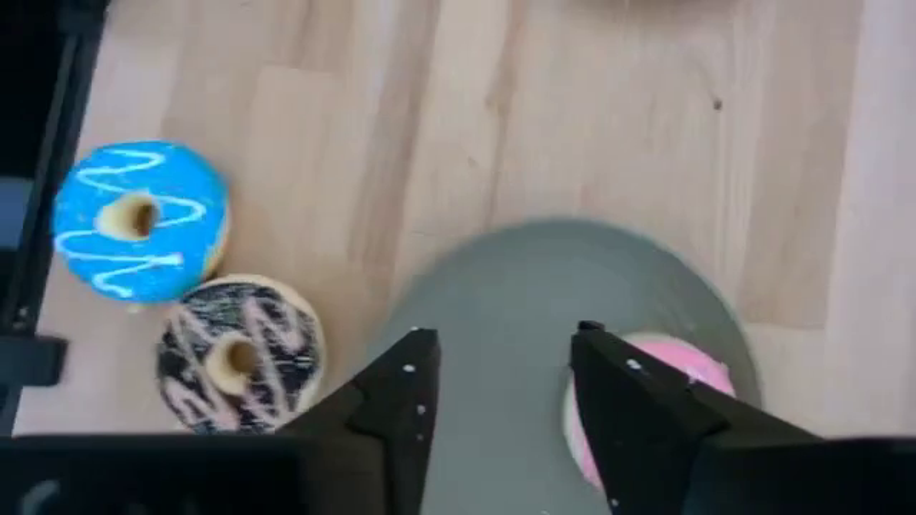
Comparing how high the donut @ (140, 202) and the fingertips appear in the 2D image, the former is higher.
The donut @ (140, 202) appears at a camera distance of 233 mm.
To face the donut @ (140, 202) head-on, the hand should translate 174 mm left and 0 mm up.
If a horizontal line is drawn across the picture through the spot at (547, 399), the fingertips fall above it.
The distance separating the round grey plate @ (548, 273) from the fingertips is 145 mm.
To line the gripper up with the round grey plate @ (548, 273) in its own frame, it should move 37 mm right and 40 mm down.
